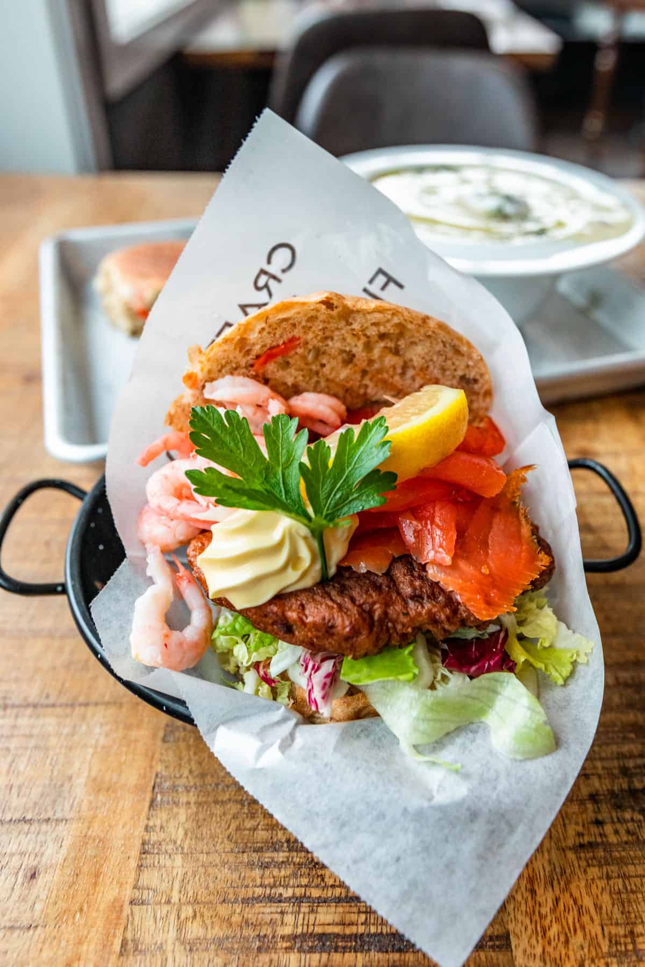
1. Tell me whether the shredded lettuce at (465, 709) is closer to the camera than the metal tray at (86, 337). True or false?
true
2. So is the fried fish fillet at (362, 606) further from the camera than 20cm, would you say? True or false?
true
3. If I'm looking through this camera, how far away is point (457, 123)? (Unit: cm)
Maybe 83.1cm.
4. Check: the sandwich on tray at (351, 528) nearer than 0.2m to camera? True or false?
false
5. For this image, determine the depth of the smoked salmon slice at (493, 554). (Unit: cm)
I'd estimate 34.6cm.
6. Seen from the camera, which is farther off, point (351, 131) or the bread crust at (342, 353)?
Probably point (351, 131).
